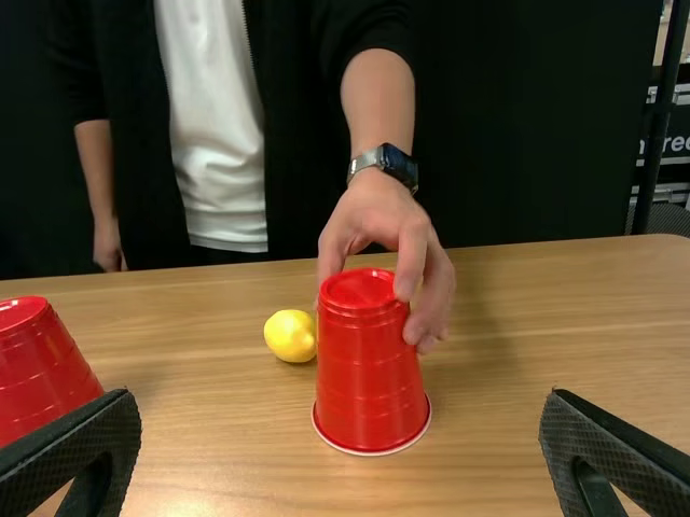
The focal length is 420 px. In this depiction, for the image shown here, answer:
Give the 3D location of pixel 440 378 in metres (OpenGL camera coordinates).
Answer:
(0.091, -0.105, -0.371)

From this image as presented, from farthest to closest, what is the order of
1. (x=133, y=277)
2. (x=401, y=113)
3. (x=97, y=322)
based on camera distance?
(x=133, y=277) > (x=97, y=322) > (x=401, y=113)

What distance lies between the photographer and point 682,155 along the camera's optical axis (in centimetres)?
192.0

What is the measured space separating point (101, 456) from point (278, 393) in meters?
0.30

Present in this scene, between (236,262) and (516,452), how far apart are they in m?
0.54

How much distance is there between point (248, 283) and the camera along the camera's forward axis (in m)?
0.58

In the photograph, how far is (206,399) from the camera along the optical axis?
1.236 ft

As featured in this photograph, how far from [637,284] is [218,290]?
522 millimetres

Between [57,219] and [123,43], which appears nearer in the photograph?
[123,43]

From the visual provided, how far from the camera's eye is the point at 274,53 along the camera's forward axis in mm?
561

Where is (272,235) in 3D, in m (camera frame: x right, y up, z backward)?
(-0.108, 0.041, -0.686)

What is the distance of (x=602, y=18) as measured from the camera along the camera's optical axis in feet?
2.37

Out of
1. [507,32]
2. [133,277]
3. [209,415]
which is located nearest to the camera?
[209,415]

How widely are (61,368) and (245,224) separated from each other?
0.40 metres

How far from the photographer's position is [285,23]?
1.794ft

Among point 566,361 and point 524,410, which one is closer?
point 524,410

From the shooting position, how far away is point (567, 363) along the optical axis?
37.1 centimetres

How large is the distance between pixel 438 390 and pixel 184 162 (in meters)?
0.51

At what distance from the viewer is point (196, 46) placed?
569 millimetres

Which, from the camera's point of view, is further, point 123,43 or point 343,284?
point 123,43

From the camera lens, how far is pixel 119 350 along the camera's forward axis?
0.46 m

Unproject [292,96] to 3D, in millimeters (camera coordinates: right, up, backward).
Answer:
(-64, 232, -589)

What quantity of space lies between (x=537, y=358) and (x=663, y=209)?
1995 millimetres
